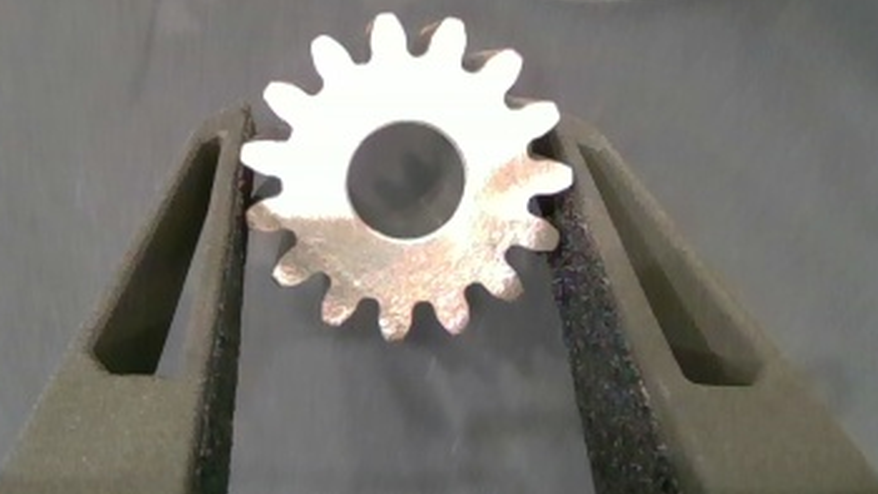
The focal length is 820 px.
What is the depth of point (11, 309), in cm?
17.0
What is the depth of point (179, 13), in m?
0.17
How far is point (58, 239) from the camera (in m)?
0.17
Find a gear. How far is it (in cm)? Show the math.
Pixel: (382, 94)
Edge pixels: (387, 15), (422, 301)
Apparent size = sqrt((422 - 387)^2 + (301 - 15)^2) = 288 px
Actual size ≈ 3.6 cm
Distance = focal length * actual size / apparent size = 820 * 3.6 / 288 = 10.2 cm
